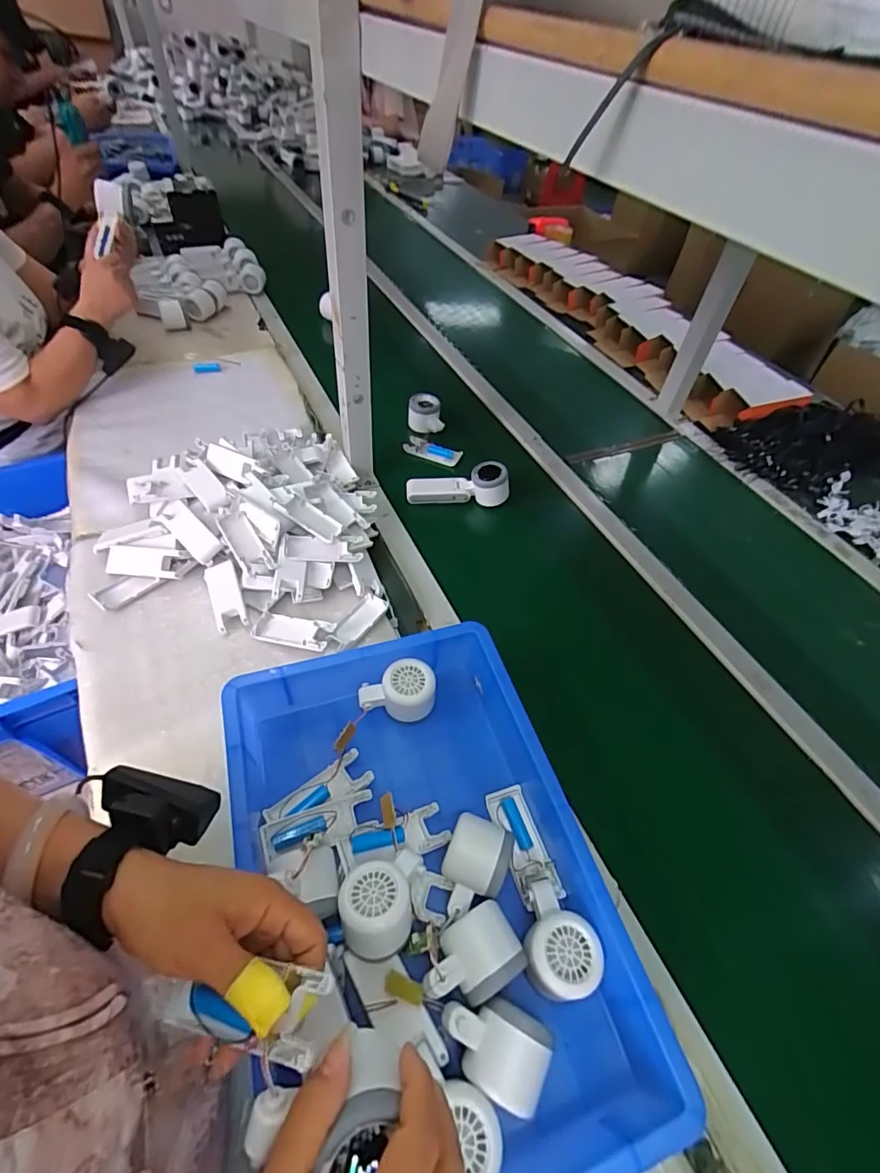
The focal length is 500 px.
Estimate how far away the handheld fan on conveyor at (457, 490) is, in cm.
82.7
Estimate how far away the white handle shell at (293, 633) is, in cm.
63.0
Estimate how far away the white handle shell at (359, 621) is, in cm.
65.3
